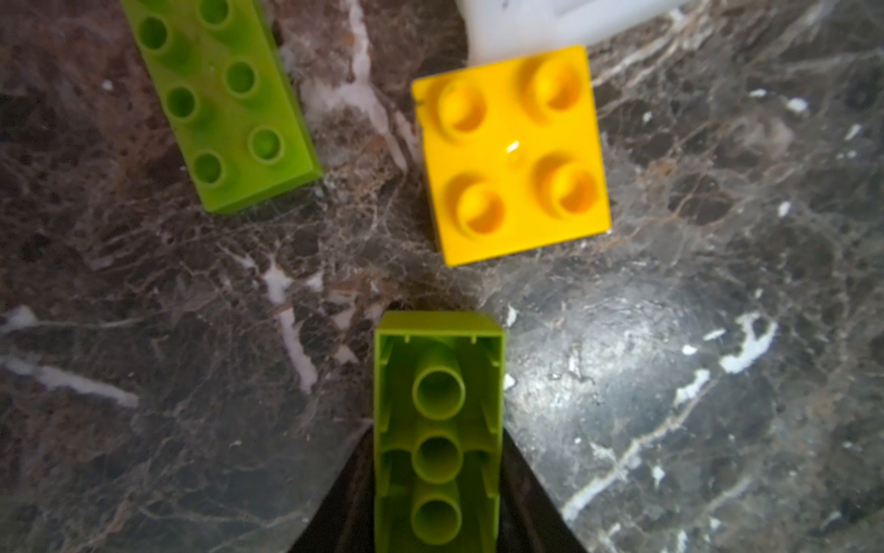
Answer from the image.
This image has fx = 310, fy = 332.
Input: If the robot picked up the yellow lego @ (508, 116), would it need to carry it left or right to reach the long lime green brick @ (231, 110)?
Output: left
Input: With the camera as the reference point, is the yellow lego @ (508, 116) closer or farther than the long lime green brick @ (231, 110)?
Output: closer
Input: Can you confirm whether the yellow lego @ (508, 116) is narrower than 2 centimeters? True or false?
Output: false
